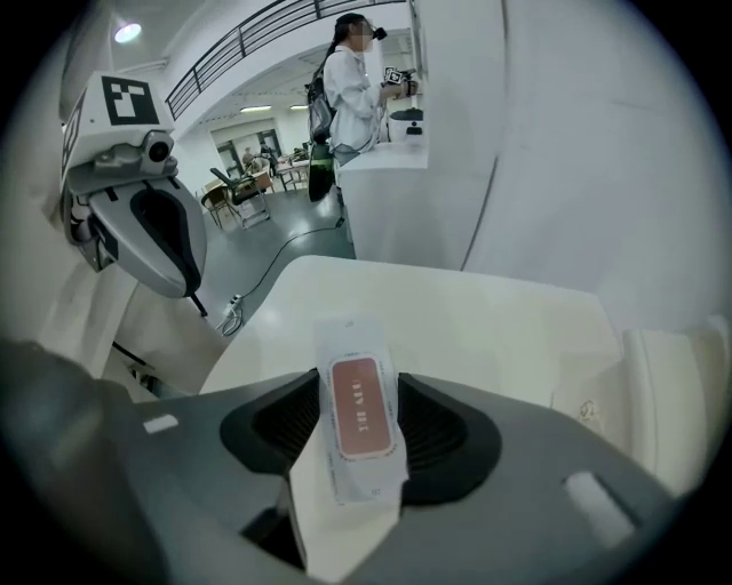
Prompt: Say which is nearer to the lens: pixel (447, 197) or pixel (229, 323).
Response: Pixel (447, 197)

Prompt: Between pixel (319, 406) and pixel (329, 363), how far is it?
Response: 2.8 cm

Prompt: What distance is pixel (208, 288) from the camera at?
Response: 136.0 cm

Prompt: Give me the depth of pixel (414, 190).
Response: 60.9 cm

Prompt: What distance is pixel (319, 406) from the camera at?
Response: 9.3 cm

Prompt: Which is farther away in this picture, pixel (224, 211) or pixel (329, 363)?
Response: Pixel (224, 211)

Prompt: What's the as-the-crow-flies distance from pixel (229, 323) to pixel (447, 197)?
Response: 151.6 cm

